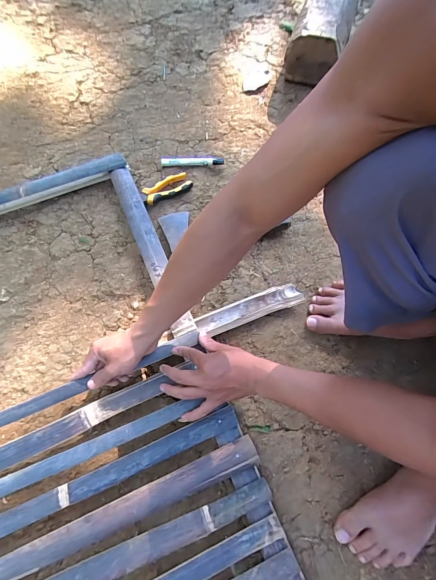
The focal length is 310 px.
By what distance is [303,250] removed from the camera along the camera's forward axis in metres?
0.67

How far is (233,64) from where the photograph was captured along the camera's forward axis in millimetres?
838

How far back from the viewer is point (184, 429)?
0.51m

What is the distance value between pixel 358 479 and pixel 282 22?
1153 millimetres

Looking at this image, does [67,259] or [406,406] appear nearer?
[406,406]

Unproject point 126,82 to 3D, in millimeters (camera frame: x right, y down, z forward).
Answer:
(-240, -542, 813)

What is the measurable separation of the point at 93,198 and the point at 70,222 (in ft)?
0.24

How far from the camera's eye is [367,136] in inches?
9.32

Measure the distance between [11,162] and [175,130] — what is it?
0.39m

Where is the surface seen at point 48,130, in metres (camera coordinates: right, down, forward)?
(-0.416, -0.392, 0.755)

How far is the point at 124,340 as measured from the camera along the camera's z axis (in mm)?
479

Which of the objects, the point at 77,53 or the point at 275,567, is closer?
the point at 275,567

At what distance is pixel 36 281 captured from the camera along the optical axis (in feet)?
2.03

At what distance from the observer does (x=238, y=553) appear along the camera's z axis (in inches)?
17.95

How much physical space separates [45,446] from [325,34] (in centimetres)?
100.0

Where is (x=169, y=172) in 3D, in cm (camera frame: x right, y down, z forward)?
(-11.2, -27.0, 71.7)

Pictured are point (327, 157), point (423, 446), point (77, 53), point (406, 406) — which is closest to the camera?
point (327, 157)

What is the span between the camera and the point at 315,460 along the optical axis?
53.2 centimetres

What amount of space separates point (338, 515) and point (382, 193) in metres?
0.51

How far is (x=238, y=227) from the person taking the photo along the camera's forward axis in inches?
14.74

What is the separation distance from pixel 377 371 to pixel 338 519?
0.25 metres

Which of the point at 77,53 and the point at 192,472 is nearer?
the point at 192,472

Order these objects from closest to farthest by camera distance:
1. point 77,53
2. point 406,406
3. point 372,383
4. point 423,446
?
point 423,446
point 406,406
point 372,383
point 77,53
